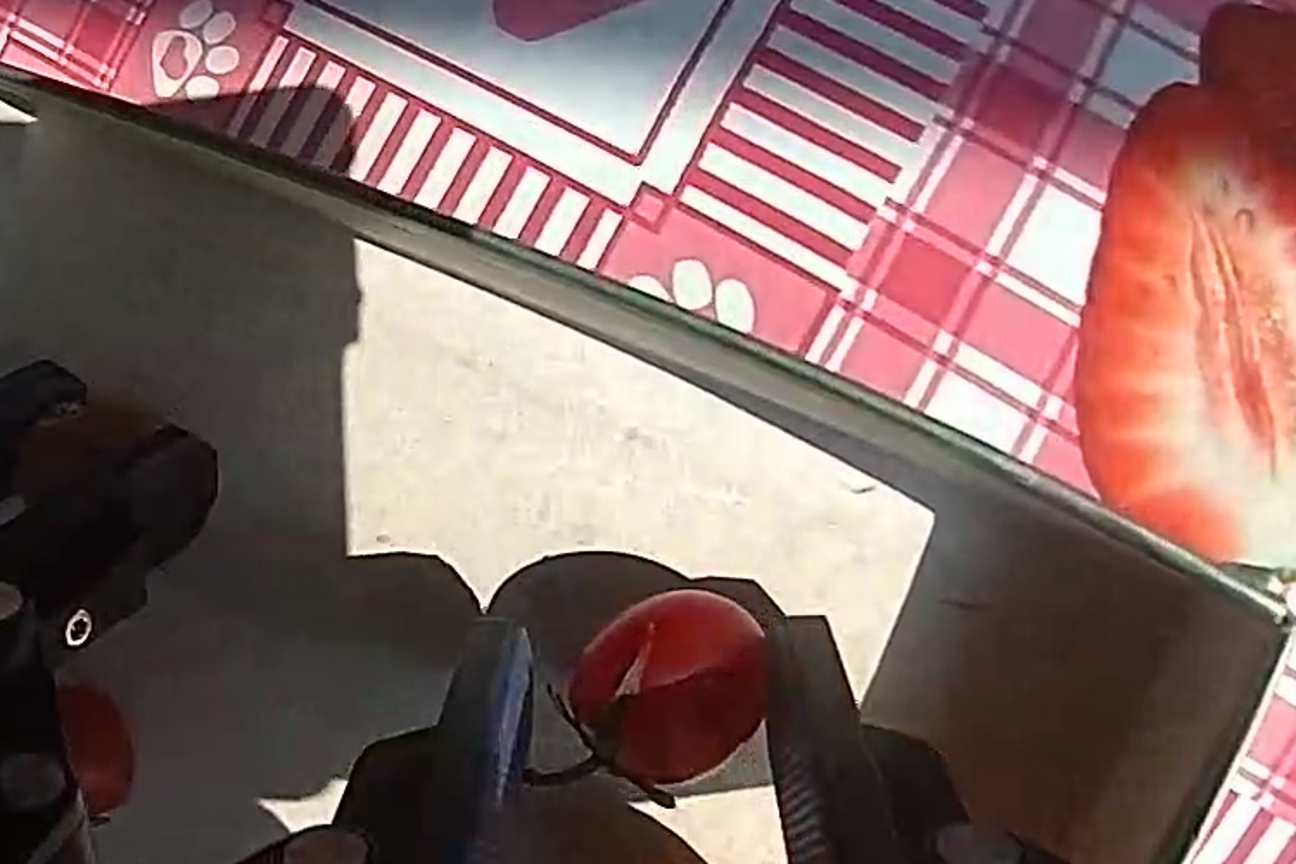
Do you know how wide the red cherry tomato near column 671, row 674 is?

1 in.

